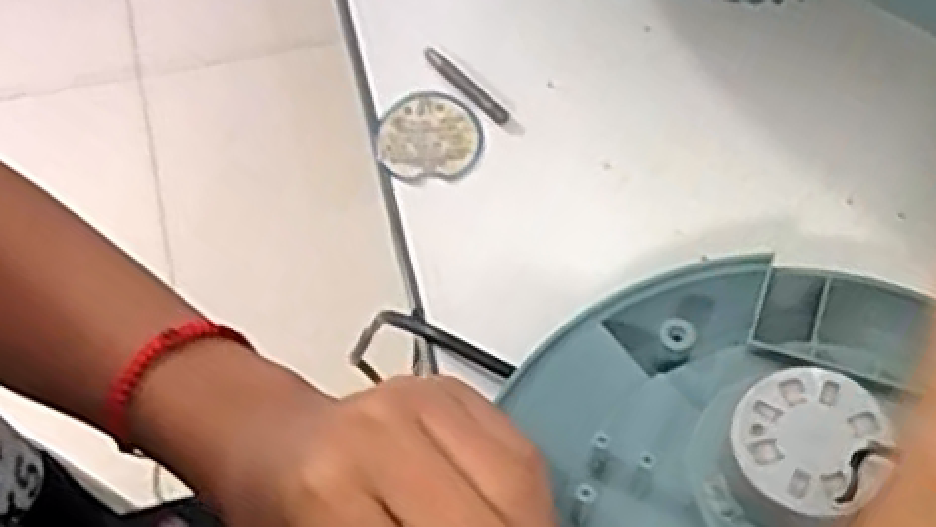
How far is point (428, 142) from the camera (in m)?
0.466
